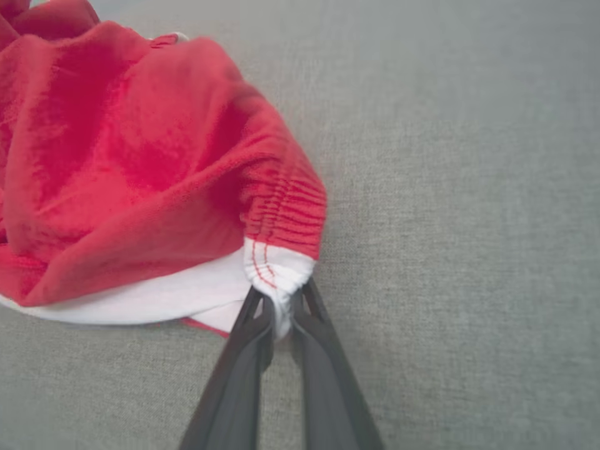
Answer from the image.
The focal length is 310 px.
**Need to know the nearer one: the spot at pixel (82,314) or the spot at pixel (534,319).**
The spot at pixel (534,319)

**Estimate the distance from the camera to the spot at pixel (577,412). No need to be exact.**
About 8 cm

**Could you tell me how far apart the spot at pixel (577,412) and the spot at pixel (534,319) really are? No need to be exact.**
About 3 cm

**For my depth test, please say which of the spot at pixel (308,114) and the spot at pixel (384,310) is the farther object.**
The spot at pixel (308,114)

